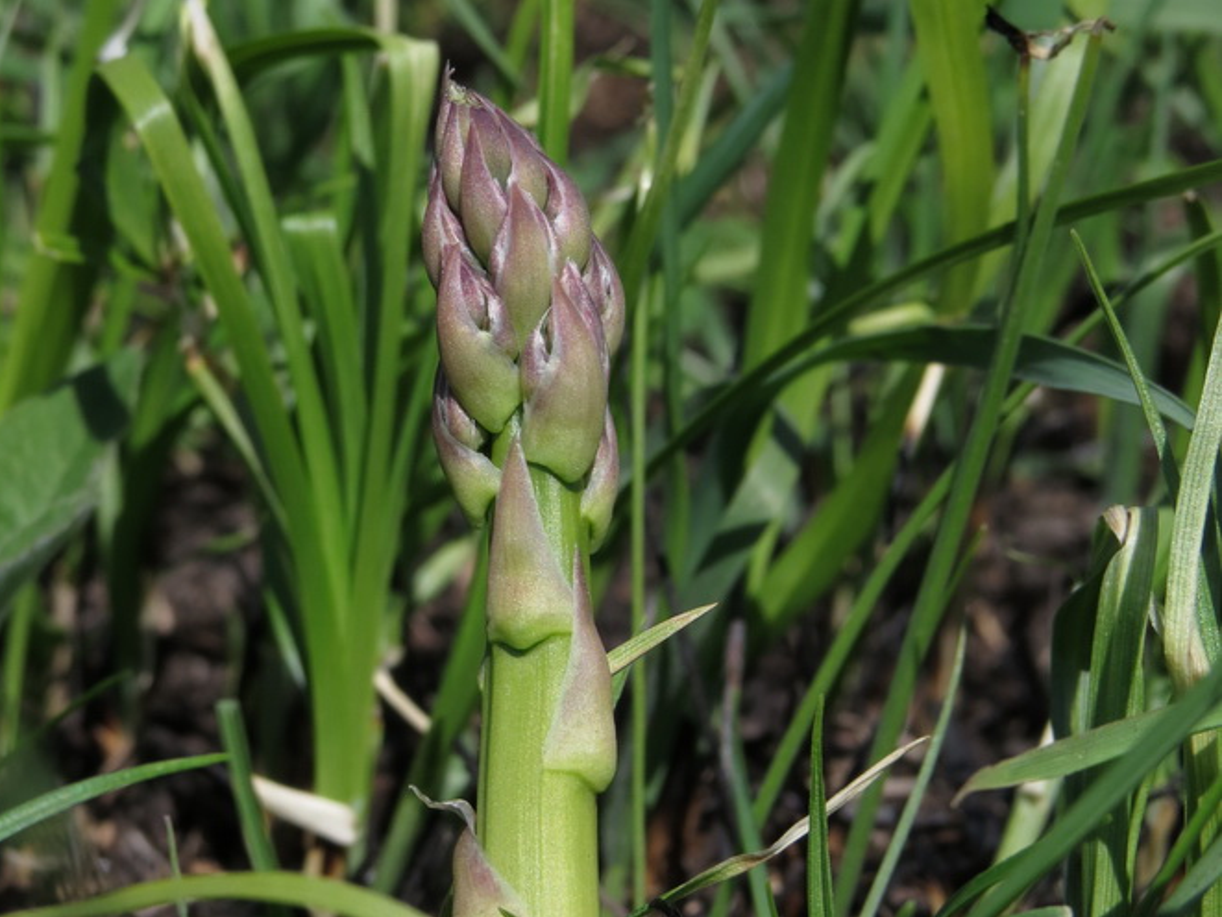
Is the separation between the purple-tinged bud scale at pixel [583, 699] and the camera under 8in? Yes or no? -> no
Does the green grass blade at pixel [816, 113] sit beyond the 30in mark from the camera? Yes or no? -> no
Please compute the straight-line distance between the green grass blade at pixel [816, 113] and the young asparagus shoot at pixel [535, 635]. Measure in inches. Tell me briefly. -> About 4.8in, straight-line.
Under 22in from the camera, the young asparagus shoot? Yes or no? -> yes
